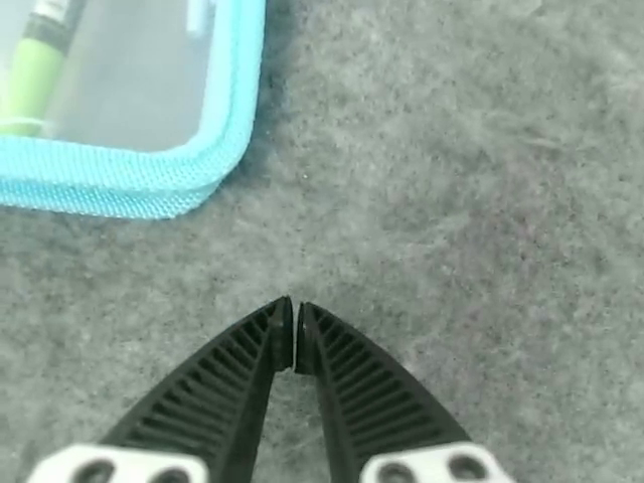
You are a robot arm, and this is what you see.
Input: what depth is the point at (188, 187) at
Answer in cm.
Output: Around 11.5 cm.
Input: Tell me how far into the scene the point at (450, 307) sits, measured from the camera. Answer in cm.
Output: Close to 14.2 cm.
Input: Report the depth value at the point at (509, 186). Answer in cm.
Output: 14.9 cm.
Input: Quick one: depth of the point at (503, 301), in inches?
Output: The camera is 5.7 in from the point at (503, 301).
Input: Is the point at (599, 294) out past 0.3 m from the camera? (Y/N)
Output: N
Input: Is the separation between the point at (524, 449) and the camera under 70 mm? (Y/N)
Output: N
